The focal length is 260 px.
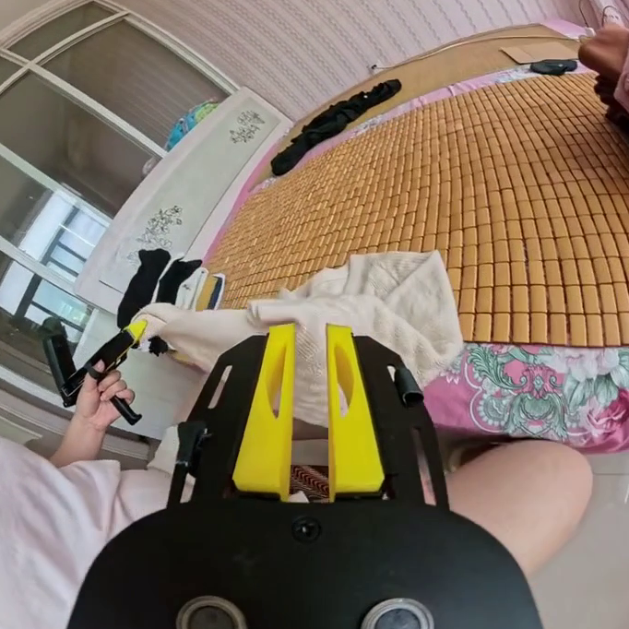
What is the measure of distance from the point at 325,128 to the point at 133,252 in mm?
1059

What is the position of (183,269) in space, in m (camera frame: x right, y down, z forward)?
(-0.410, -0.143, 0.742)

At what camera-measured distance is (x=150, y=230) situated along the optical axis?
1.10 metres

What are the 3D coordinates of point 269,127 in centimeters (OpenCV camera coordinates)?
(-30.5, -133.8, 156.6)

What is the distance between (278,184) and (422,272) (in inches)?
37.54

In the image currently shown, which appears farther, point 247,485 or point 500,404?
point 500,404

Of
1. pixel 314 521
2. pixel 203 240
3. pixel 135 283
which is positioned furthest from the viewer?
pixel 203 240

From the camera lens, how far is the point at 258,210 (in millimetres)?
1075

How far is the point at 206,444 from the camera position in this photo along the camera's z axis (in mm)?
64

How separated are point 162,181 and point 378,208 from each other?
121.7 cm

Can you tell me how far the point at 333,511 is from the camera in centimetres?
4.5

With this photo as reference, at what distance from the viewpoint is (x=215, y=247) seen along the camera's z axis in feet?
4.04

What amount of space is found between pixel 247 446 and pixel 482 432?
0.31 metres

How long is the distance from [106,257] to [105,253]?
0.076ft

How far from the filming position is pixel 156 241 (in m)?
1.11

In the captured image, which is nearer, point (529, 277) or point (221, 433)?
point (221, 433)

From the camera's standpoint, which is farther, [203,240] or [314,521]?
[203,240]

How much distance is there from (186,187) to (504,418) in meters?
1.56

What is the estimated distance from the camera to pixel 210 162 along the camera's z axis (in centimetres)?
130.5

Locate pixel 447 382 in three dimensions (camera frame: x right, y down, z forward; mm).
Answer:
(164, 81, 287)

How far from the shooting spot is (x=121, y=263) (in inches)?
39.56

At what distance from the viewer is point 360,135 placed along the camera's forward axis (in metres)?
0.81

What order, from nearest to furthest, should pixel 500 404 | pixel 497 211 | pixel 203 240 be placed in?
pixel 500 404 → pixel 497 211 → pixel 203 240
